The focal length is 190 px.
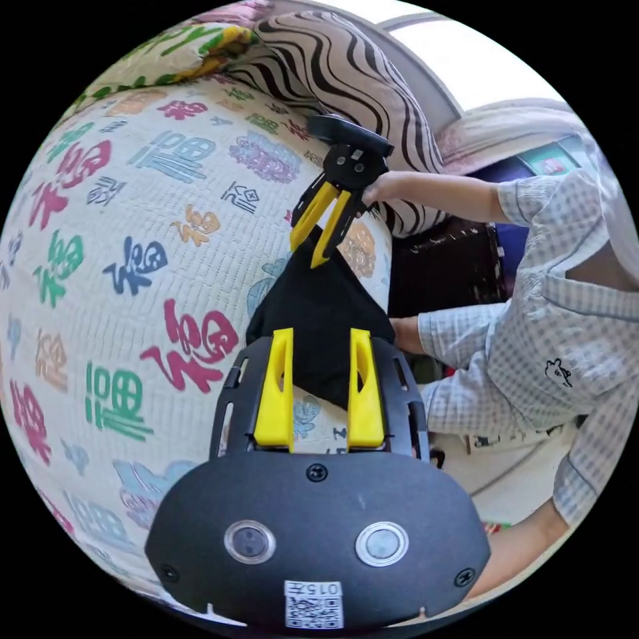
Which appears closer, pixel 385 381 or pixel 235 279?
pixel 385 381

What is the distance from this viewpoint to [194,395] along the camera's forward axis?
7.18 inches

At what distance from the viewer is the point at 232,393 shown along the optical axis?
2.97 inches

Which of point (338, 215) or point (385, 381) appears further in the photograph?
point (338, 215)

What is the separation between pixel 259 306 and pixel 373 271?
0.341m

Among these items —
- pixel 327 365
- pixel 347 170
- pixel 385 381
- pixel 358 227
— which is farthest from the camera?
pixel 358 227

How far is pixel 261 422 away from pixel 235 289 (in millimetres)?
213

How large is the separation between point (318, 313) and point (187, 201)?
0.273m

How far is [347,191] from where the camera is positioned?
196mm

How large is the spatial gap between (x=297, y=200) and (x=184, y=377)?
1.224 feet

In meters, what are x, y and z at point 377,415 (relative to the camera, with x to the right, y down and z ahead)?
(0.022, 0.035, 0.069)

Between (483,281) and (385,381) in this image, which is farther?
(483,281)

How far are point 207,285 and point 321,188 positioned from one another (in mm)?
195

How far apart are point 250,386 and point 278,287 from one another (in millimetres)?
203

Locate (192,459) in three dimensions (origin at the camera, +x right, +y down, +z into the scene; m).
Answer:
(-0.162, 0.164, 0.161)

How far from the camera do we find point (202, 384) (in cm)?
19.2

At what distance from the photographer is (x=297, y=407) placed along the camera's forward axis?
27.7 centimetres

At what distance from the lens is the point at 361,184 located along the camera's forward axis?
18.3cm

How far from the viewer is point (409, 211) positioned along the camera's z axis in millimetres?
503

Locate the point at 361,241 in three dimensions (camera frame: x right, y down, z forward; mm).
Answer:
(102, -227, 462)

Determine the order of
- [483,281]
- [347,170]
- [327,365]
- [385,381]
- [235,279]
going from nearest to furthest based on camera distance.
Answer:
[385,381] → [347,170] → [235,279] → [327,365] → [483,281]

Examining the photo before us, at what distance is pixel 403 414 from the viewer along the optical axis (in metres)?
0.068

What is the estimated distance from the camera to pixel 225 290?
8.85 inches
